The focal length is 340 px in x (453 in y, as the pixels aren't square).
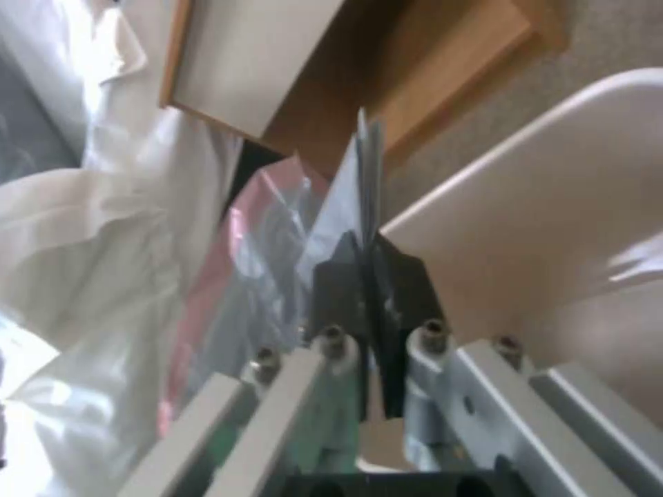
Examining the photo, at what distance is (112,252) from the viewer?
0.452m

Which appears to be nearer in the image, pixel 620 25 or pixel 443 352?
pixel 443 352

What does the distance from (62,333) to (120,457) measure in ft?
0.481

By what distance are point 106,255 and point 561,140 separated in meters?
0.507

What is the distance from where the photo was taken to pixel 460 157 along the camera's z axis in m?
0.573

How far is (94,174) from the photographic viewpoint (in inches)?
18.22

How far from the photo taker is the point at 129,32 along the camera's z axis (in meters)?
0.578

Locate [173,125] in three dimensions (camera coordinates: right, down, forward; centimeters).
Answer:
(-28.1, -16.3, 58.9)

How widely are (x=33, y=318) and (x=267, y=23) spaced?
378 mm

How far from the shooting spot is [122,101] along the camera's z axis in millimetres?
572

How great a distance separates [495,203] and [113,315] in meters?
0.478

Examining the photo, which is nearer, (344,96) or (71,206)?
(71,206)

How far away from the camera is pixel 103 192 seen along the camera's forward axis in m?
0.450

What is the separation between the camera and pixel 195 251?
1.853ft

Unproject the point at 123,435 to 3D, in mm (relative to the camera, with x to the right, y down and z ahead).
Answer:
(-238, 160, 379)

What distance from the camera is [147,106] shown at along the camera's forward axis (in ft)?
1.933

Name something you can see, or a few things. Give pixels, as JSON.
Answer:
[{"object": "bag", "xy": [370, 173]}]

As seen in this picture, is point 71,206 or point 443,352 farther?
point 71,206
